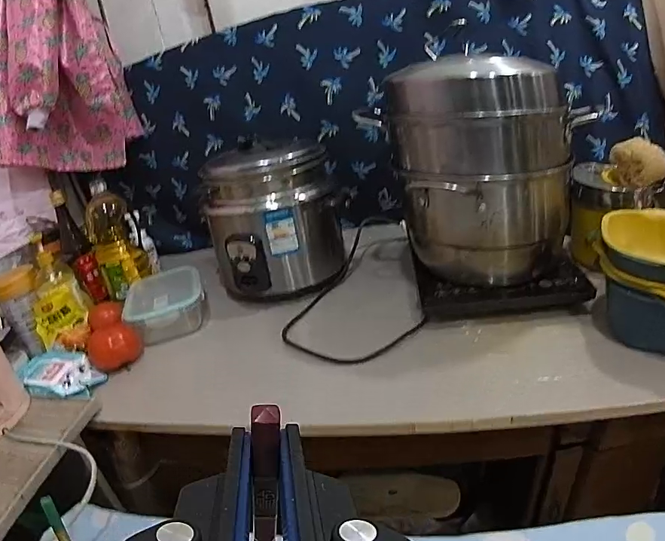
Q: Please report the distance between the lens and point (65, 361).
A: 68.2cm
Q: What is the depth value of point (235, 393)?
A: 61.2cm
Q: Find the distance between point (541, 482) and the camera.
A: 71.9cm
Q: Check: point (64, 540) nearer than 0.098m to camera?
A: nope
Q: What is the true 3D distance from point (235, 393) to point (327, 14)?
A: 75.6cm
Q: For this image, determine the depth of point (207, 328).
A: 80.3cm
